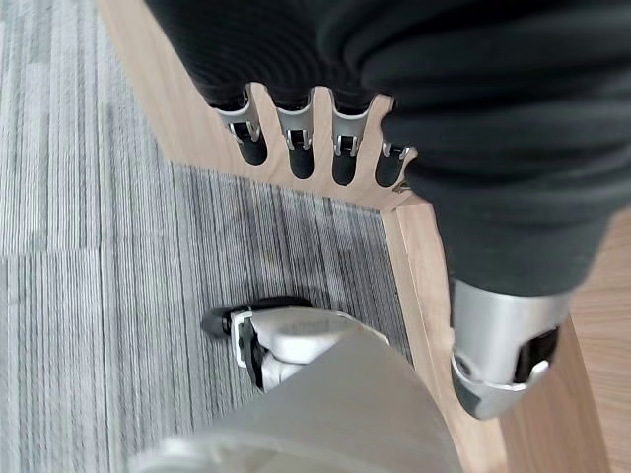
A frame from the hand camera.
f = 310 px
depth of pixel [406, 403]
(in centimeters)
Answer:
15.7 cm.
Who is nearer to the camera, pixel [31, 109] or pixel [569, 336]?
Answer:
Pixel [31, 109].
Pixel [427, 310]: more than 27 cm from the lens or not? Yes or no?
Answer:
Yes.
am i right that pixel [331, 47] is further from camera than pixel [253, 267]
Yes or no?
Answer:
No.
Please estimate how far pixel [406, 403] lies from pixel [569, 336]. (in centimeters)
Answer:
63.6 cm.
